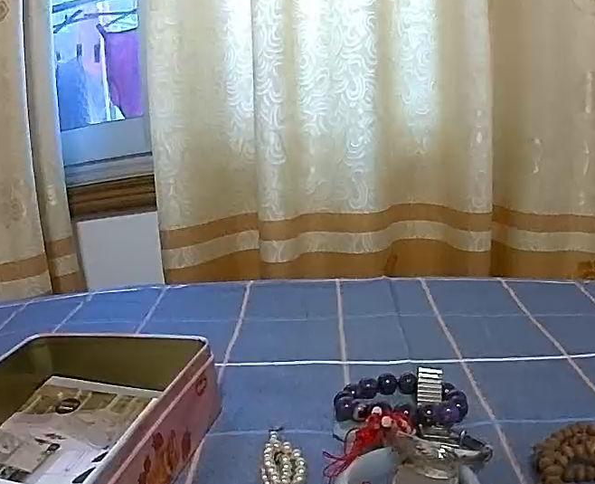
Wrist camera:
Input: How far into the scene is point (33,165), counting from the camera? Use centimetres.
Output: around 89 centimetres
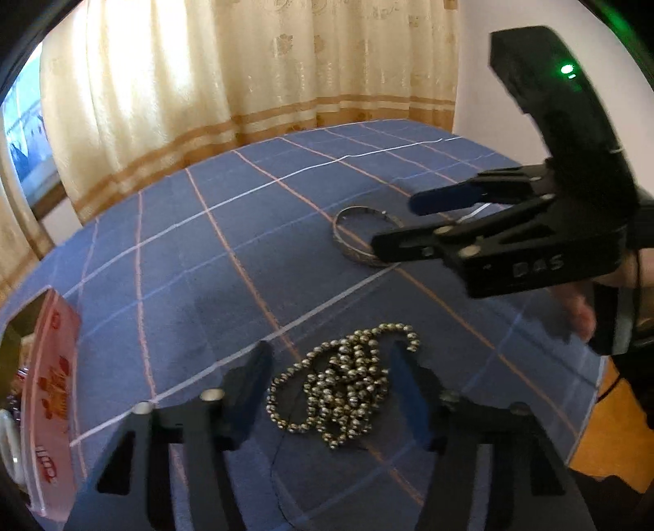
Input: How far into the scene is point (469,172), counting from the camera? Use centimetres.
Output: around 30 centimetres
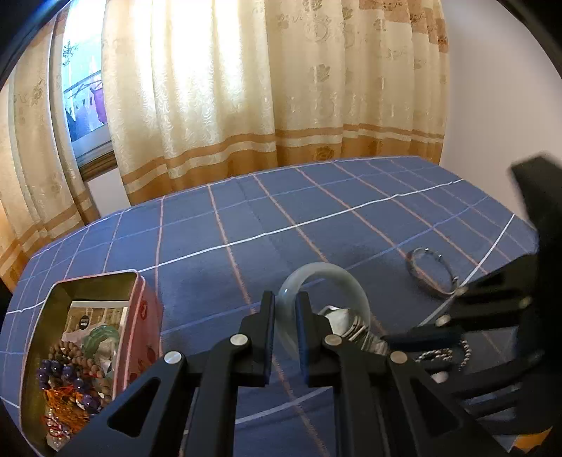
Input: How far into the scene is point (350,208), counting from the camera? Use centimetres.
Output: around 30 centimetres
